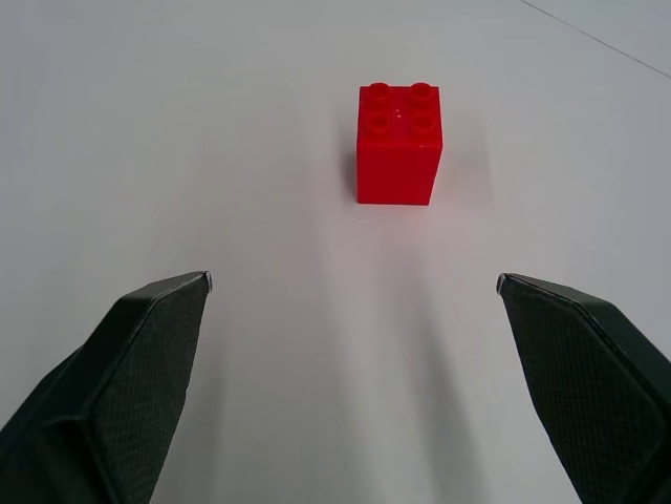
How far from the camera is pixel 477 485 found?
0.128 meters

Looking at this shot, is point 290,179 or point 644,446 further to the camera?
point 290,179

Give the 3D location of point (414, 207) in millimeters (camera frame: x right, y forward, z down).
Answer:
(38, 185, -20)

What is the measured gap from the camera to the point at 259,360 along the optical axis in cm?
15.1

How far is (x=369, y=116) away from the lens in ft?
0.519

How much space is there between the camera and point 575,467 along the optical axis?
0.071 meters

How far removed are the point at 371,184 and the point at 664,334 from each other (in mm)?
120

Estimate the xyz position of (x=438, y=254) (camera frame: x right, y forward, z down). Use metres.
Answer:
(0.045, 0.172, 0.001)

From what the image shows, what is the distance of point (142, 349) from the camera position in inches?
2.61

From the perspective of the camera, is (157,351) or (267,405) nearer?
(157,351)

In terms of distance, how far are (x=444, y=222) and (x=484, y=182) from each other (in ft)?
0.097

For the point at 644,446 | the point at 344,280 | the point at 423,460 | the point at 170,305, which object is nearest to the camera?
the point at 644,446

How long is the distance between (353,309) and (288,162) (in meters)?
0.083

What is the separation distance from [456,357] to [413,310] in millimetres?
23

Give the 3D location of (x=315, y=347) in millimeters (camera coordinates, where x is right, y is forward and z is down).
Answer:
(-6, 155, 36)

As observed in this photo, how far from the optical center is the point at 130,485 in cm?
6.2

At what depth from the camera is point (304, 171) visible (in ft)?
0.652

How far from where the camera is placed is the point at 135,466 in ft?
0.209

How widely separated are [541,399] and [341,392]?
7.8 centimetres

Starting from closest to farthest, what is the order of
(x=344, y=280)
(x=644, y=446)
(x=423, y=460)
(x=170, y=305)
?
(x=644, y=446)
(x=170, y=305)
(x=423, y=460)
(x=344, y=280)

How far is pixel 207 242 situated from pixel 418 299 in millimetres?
93

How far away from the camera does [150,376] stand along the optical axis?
0.227 ft

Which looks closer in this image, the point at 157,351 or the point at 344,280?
the point at 157,351
